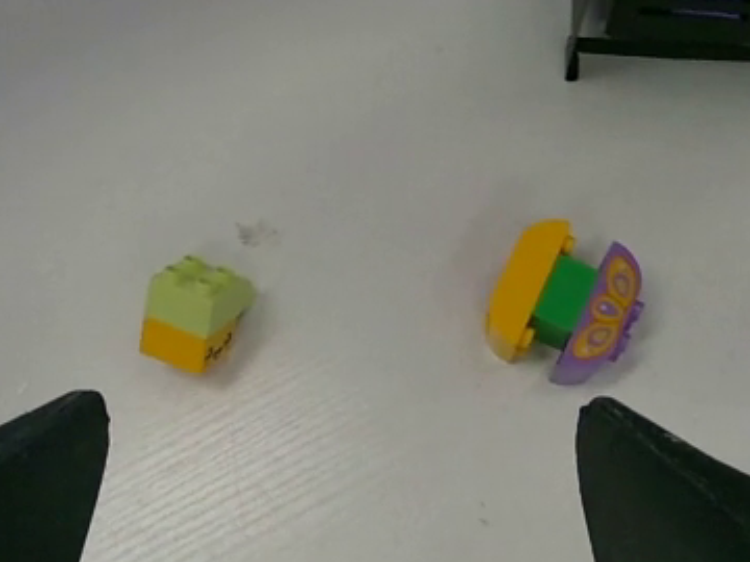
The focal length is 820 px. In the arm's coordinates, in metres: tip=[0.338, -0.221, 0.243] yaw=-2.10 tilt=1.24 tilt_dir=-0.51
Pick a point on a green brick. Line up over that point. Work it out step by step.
Green brick: pixel (194, 296)
Spot straight below the gripper: (381, 532)
Offset right in the picture ≈ -0.078 m
Offset up in the picture ≈ 0.094 m
Picture right, in the arm's axes = (cos(yaw), sin(yaw)) = (cos(-2.10), sin(-2.10)) = (-0.505, -0.863)
Picture up, in the arm's axes = (-sin(yaw), cos(yaw)) = (0.863, -0.505)
Move = offset right * picture right + offset up * picture up = -0.078 * (-0.505, -0.863) + 0.094 * (0.863, -0.505) = (0.121, 0.020) m
Target = tip + move = (0.338, -0.221) + (0.121, 0.020) = (0.459, -0.201) m
Length of the move = sqrt(0.121^2 + 0.020^2) = 0.123 m
Already lined up (within 0.02 m)? 0.123 >= 0.02, so no
